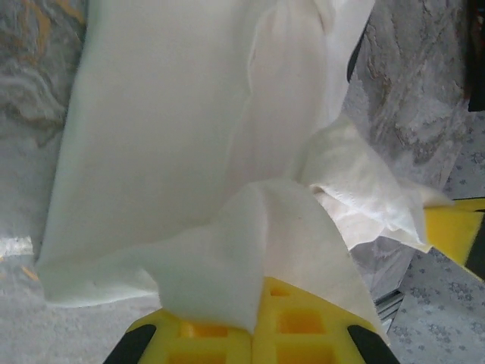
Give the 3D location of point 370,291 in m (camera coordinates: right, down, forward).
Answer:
(0.236, 0.205, 0.559)

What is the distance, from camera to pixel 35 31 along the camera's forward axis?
13.0 cm

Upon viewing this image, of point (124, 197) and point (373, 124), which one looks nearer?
point (124, 197)

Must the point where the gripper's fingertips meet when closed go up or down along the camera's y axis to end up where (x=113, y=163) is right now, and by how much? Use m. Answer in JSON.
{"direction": "up", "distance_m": 0.046}

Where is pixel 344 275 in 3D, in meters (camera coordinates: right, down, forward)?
(0.038, 0.036, 0.114)

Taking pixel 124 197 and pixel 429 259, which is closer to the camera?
pixel 124 197

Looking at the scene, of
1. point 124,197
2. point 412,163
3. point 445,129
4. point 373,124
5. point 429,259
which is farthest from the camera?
point 429,259

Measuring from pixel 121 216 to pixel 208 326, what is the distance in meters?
0.129

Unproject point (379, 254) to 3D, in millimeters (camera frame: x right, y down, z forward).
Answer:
(232, 125, 516)

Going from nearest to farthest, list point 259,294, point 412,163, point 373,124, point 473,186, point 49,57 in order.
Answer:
1. point 259,294
2. point 49,57
3. point 373,124
4. point 412,163
5. point 473,186

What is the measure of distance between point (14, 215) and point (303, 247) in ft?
0.475

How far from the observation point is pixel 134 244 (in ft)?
0.610

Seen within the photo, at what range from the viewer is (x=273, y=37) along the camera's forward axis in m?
0.211

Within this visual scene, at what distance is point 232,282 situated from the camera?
0.240 ft

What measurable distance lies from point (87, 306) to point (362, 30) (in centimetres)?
30.2

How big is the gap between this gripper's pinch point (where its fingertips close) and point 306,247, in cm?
3.2

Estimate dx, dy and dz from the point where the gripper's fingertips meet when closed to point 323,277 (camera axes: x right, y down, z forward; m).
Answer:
(0.028, 0.001, 0.021)

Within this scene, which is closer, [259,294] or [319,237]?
[259,294]

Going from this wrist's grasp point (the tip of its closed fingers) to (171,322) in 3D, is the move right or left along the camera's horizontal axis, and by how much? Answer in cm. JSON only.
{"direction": "left", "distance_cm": 1.8}

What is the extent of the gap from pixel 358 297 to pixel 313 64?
7.65 inches

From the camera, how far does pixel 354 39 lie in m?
0.264

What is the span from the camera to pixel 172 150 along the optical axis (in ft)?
0.627

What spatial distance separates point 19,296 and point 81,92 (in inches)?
4.67

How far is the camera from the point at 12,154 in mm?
140

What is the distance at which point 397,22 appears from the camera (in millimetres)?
302

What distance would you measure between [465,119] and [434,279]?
1.218ft

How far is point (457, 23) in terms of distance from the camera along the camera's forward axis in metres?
0.390
